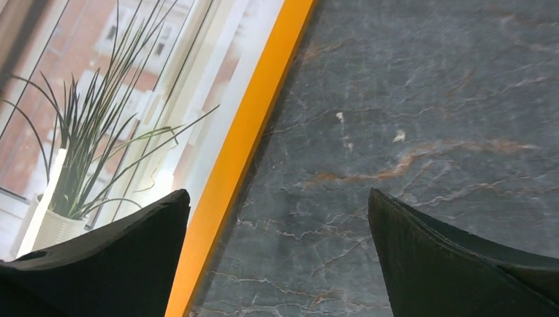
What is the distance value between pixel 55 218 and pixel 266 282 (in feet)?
0.54

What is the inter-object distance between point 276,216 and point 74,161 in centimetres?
16.0

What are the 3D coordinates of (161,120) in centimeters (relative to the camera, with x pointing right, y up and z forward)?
(-8.9, 2.9, 24.0)

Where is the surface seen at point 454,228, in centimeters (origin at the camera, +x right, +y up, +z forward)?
(5.3, -2.1, 9.4)

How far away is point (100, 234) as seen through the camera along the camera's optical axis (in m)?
0.09

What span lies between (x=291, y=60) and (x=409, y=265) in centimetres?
18.6

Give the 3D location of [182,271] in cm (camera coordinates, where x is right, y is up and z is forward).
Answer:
(-6.8, -7.9, 22.1)

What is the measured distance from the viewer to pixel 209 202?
0.746ft

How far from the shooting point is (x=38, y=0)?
0.26 metres

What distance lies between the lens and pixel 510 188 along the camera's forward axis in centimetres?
23.2

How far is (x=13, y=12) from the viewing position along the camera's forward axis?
0.26 metres

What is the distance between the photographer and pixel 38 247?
232mm

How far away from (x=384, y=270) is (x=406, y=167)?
13.0 centimetres

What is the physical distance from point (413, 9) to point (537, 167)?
153 mm

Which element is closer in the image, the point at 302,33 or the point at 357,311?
the point at 357,311

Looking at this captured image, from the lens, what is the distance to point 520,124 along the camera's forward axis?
23.7 centimetres

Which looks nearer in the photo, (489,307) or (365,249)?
(489,307)

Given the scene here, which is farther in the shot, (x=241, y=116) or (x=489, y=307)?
(x=241, y=116)

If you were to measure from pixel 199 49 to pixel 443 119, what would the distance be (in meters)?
0.20

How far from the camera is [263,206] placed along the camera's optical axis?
239 millimetres

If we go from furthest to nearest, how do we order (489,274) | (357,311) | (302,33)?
1. (302,33)
2. (357,311)
3. (489,274)

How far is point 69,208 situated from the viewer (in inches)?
9.26

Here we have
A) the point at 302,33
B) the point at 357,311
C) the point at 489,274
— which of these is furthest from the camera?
the point at 302,33
